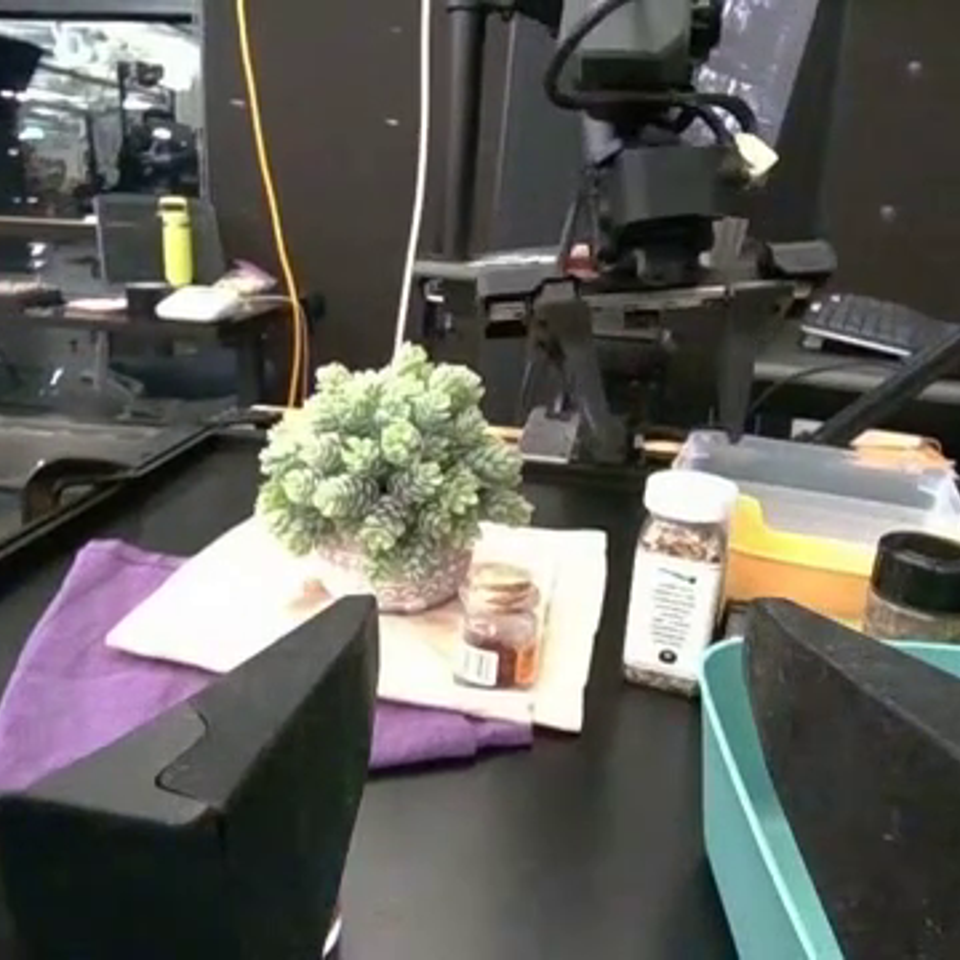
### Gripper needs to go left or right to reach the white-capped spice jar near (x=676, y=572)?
That's right.

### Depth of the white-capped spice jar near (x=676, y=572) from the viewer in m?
It's roughly 0.425m from the lens.

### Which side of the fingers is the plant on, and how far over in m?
Something like 0.047m left.

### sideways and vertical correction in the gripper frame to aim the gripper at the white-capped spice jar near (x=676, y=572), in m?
It's 0.094m right and 0.127m down.

